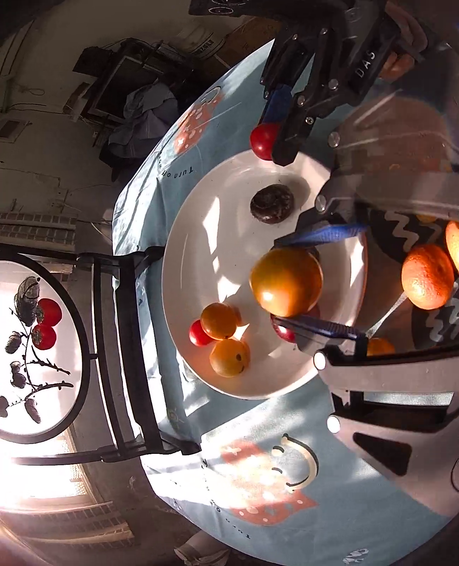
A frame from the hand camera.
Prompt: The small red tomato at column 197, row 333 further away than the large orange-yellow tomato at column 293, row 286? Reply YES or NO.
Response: YES

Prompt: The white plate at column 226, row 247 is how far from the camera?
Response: 25.5 cm

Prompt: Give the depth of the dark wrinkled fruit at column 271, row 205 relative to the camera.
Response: 18.6 cm

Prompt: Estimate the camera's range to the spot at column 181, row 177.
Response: 33.5 cm

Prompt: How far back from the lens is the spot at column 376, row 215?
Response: 14.2 cm

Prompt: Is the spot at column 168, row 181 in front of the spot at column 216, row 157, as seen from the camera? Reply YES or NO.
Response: NO

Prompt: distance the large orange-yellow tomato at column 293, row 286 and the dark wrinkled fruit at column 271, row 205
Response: 11.5 cm

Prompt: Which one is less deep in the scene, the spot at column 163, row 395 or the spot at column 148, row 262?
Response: The spot at column 163, row 395

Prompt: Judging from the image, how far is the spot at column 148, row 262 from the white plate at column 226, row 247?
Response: 19.6 cm

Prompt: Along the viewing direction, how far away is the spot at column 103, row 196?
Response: 102.1 cm

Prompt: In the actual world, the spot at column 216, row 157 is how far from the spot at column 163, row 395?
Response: 39.4 cm

